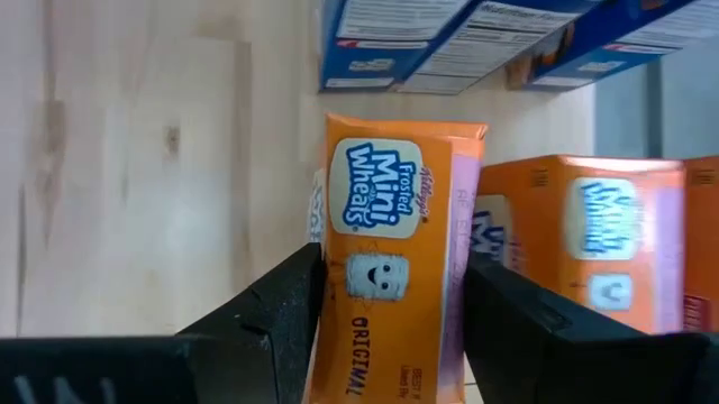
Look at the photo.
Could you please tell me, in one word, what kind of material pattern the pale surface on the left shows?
Woodgrain

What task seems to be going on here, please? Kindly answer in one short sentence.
A gripper seems to be picking up or placing a cereal box among other boxes.

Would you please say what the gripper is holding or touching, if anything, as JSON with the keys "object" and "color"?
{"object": "Frosted Mini-Wheats cereal box", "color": "orange"}

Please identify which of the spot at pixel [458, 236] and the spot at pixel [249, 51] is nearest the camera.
spot at pixel [458, 236]

